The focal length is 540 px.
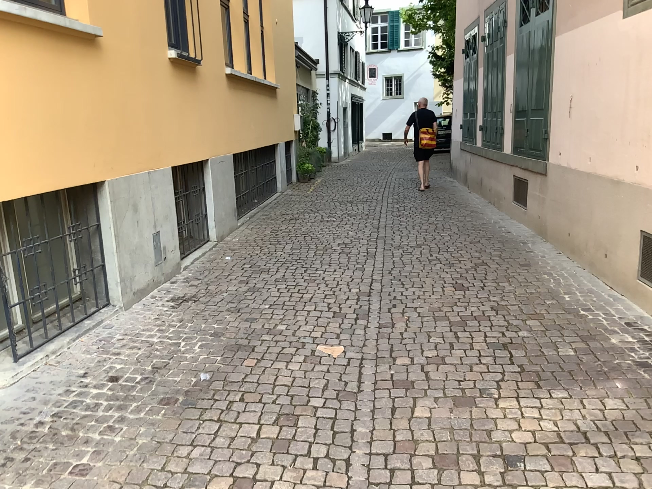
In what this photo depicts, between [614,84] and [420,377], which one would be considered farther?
[614,84]

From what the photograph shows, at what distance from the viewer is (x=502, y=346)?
3.49m

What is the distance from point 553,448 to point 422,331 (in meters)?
1.47

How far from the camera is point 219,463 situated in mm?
2418

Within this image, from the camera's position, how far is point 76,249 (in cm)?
395

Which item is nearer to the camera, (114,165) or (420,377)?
(420,377)

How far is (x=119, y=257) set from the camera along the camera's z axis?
429 centimetres

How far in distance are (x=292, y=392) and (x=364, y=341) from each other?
83 cm

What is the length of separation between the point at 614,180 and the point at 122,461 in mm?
3982

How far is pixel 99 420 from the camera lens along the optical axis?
2770 millimetres

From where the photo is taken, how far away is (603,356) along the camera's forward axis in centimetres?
325

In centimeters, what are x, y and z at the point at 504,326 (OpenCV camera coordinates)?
(129, 57, 380)

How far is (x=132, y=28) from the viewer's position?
4.38 meters

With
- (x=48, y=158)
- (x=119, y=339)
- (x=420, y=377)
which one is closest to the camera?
(x=420, y=377)

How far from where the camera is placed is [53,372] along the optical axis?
3.27 metres

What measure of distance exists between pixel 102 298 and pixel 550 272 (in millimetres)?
3848

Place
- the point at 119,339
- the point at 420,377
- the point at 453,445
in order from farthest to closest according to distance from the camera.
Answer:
the point at 119,339
the point at 420,377
the point at 453,445

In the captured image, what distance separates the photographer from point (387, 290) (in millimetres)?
4746

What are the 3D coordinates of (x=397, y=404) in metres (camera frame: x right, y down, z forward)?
(0.41, 0.85, 2.89)

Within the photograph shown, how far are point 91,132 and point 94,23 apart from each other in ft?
2.56

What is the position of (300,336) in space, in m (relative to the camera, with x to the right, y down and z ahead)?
(-0.14, 0.64, 3.81)

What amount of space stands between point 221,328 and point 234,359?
20.8 inches

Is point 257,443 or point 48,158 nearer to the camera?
point 257,443
